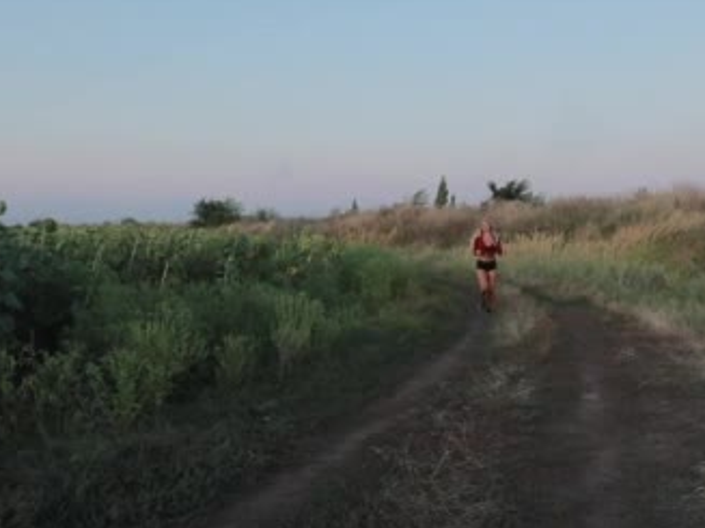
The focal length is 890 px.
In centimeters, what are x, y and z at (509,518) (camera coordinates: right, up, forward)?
(84, -136, 468)

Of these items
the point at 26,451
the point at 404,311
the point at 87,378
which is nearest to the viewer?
the point at 26,451

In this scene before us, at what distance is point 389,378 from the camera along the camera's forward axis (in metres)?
8.63

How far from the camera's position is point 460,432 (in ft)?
21.4

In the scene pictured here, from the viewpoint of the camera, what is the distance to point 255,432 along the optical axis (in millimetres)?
6244

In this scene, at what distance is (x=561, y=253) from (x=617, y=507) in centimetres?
2016

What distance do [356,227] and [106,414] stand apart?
36009 millimetres

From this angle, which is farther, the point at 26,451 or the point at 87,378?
the point at 87,378

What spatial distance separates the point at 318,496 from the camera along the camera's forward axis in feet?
16.5

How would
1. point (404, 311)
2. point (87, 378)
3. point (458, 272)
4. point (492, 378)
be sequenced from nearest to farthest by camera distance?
point (87, 378), point (492, 378), point (404, 311), point (458, 272)

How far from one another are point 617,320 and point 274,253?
5.63m

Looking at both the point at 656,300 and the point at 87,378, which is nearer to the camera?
the point at 87,378

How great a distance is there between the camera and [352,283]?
15496 millimetres

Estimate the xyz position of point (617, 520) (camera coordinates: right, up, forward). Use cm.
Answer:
(142, -137, 467)

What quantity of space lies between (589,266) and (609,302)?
5.33 meters

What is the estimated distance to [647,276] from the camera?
57.9 ft

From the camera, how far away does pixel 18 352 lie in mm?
7235

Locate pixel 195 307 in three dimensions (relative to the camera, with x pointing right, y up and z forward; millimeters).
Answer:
(-1667, -460, 9454)

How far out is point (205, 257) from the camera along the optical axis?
13117 mm

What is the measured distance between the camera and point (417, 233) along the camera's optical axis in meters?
39.6

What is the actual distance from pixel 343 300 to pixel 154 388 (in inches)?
277

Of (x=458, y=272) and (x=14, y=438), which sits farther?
(x=458, y=272)

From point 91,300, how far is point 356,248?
1282 cm
